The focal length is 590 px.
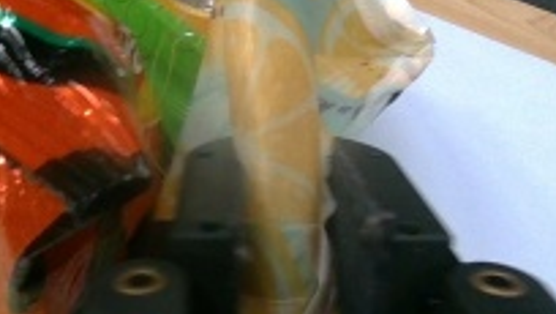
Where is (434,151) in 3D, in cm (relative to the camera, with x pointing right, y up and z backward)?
(8.4, 0.3, -33.0)

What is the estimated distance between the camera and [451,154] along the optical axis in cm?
33.1

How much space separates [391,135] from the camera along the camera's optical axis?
33.4cm

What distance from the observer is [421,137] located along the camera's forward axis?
33.6 cm

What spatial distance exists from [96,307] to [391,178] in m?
0.047

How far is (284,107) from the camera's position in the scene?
0.295 ft

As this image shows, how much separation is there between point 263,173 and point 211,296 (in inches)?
0.82

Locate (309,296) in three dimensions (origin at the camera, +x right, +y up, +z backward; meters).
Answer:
(0.005, -0.021, -0.090)

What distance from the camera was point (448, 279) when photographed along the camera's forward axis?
7.4cm

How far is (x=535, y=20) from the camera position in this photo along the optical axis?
45.3 cm

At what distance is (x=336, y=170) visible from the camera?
9.5 cm

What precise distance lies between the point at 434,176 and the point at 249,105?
0.246 meters

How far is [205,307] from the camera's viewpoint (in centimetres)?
7.6

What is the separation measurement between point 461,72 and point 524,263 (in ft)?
0.434

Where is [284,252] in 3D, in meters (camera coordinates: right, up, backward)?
(0.001, -0.014, -0.088)

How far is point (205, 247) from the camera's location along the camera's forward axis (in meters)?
0.074

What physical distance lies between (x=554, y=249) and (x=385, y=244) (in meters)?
0.254
